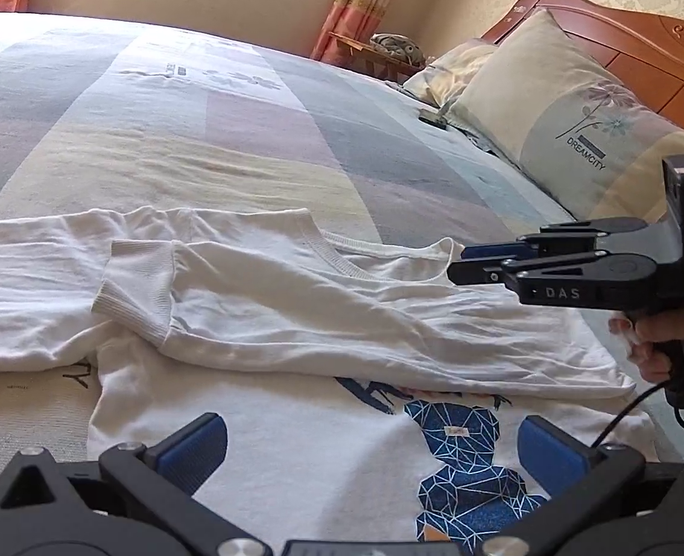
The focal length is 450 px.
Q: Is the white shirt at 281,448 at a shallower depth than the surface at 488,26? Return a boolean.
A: True
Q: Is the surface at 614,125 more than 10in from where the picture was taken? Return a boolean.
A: True
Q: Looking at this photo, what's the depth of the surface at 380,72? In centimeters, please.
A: 180.6cm.
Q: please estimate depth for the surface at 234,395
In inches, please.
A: 8.9in.
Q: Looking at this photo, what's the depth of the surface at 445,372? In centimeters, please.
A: 29.2cm.
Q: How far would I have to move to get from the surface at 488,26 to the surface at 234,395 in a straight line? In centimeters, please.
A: 210.2cm.
